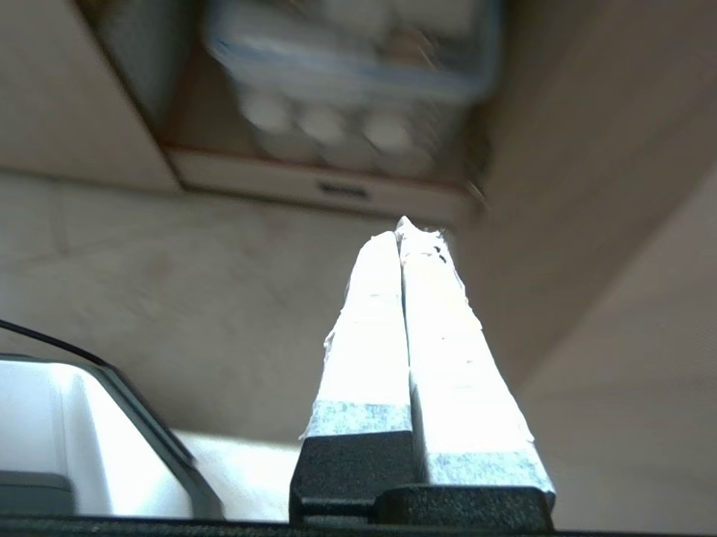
> From the camera's point of view, which is nearer: the spot at pixel (x=311, y=290) or the spot at pixel (x=562, y=133)?
a: the spot at pixel (x=311, y=290)
b: the spot at pixel (x=562, y=133)
b
> So which is further, the spot at pixel (x=579, y=39) or the spot at pixel (x=641, y=265)?
a: the spot at pixel (x=641, y=265)
b: the spot at pixel (x=579, y=39)
b
> Distance of the spot at pixel (x=532, y=119) relative to the spot at pixel (x=641, y=265)?
a: 21.3 cm
b: 15.0 cm
a
> Estimate the depth separation of the spot at pixel (x=297, y=272) relative to the spot at pixel (x=550, y=327).
a: 69.8 cm
b: 148.0 cm
c: 32.9 cm
c
> From this vantage point, how far off is the spot at pixel (x=532, y=119)?
a: 80.7 cm
b: 25.6 cm
c: 45.5 cm
c
> Please give distance of the spot at pixel (x=550, y=327) from the spot at pixel (x=562, y=133).
a: 16.3 cm
b: 9.2 cm
a
